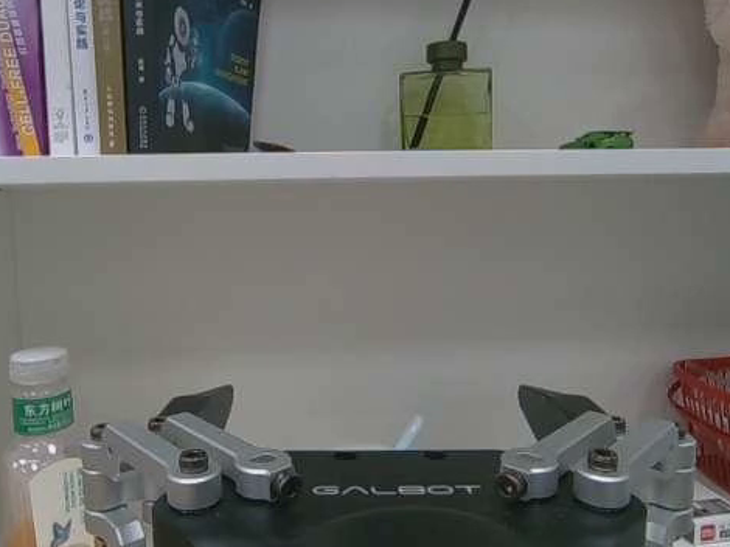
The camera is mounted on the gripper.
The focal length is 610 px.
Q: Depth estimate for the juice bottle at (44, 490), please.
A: 17.0 inches
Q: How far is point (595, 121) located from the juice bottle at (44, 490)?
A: 25.0 inches
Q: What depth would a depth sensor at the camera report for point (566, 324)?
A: 27.9 inches
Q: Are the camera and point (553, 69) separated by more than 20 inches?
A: Yes
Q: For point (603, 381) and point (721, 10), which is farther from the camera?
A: Point (603, 381)
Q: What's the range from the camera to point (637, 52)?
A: 26.8 inches
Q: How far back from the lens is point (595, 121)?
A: 26.9 inches
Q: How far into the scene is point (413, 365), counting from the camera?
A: 27.3 inches
